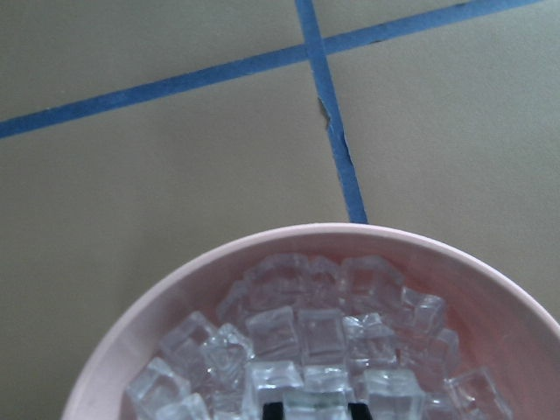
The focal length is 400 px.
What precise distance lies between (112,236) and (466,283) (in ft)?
0.64

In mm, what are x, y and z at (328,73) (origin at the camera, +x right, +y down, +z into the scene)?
(28, -81, 242)

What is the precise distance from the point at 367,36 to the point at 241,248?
6.61 inches

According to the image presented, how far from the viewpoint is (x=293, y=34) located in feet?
0.80

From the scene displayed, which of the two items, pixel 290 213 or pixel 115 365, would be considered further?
pixel 290 213

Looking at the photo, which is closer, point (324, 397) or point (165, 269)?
point (324, 397)

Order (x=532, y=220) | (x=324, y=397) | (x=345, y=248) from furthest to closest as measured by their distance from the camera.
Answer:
1. (x=532, y=220)
2. (x=345, y=248)
3. (x=324, y=397)

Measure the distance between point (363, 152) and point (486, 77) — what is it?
0.281 ft

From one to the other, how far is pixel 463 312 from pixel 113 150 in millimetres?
211

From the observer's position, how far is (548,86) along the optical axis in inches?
9.44

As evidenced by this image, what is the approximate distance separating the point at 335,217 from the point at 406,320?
73 mm

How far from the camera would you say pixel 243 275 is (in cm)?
19.2

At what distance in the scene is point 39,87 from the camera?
246mm

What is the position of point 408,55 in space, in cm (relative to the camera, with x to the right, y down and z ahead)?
(7.6, -9.2, 24.2)

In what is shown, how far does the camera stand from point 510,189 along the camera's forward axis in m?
0.24

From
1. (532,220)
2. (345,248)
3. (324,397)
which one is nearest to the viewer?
(324,397)

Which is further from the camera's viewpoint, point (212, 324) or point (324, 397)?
point (212, 324)

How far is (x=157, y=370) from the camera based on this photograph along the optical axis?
7.26 inches

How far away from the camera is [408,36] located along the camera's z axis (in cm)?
24.2

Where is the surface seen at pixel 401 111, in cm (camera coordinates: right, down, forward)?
(7.2, -5.8, 24.1)

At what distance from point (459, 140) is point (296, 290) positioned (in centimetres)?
13.6

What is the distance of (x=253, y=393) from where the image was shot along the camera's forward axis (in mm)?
169

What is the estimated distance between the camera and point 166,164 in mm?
243
